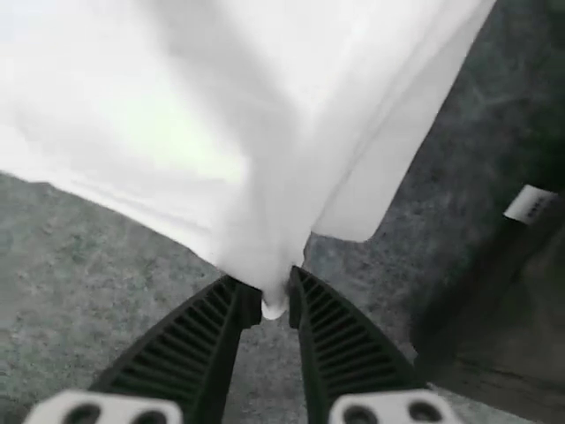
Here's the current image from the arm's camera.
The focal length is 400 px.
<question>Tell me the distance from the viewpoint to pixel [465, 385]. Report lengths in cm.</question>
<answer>15.7</answer>
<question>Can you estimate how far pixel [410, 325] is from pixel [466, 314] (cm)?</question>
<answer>4.0</answer>
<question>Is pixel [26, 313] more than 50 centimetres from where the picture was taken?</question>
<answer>No</answer>
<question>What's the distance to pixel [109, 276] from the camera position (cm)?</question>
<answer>17.5</answer>
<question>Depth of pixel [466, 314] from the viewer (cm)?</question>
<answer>14.7</answer>
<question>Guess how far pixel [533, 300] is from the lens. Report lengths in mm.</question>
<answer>142</answer>
